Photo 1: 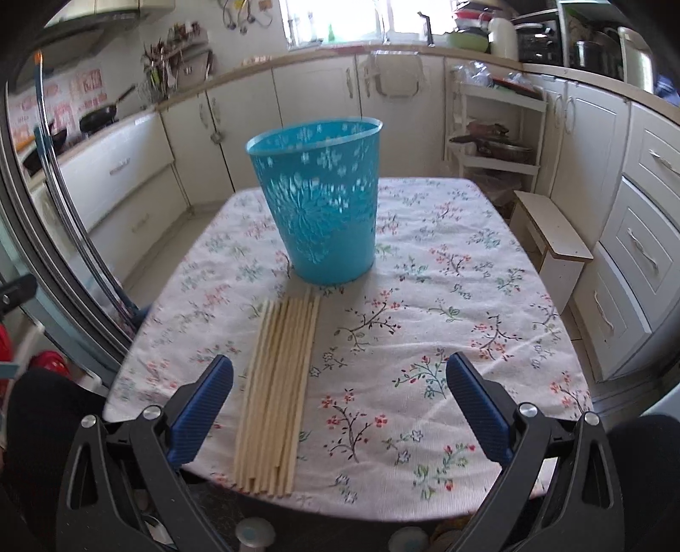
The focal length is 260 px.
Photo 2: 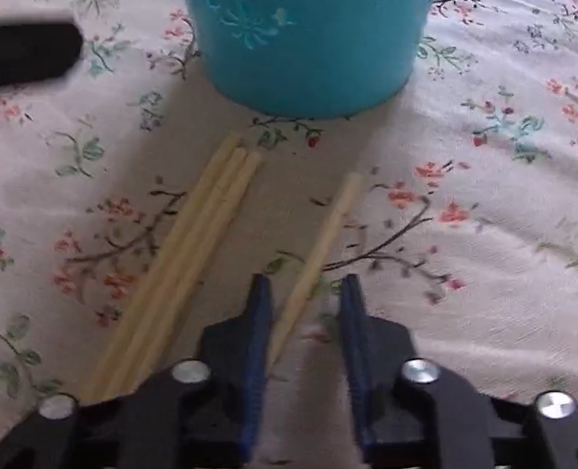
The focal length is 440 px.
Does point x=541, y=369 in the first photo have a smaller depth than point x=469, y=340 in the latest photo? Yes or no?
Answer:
No.
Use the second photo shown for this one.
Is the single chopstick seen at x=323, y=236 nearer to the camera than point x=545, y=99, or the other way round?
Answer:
single chopstick seen at x=323, y=236
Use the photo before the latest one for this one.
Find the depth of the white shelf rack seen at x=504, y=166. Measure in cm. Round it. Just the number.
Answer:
77
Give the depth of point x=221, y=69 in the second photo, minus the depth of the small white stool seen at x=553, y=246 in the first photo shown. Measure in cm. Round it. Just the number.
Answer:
-37
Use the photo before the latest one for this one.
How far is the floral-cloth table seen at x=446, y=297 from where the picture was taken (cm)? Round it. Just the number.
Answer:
25
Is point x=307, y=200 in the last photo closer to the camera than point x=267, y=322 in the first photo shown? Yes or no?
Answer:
Yes.
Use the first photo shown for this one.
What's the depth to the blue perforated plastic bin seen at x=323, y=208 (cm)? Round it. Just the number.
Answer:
22
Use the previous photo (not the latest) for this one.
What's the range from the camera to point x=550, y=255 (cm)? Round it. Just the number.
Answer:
54
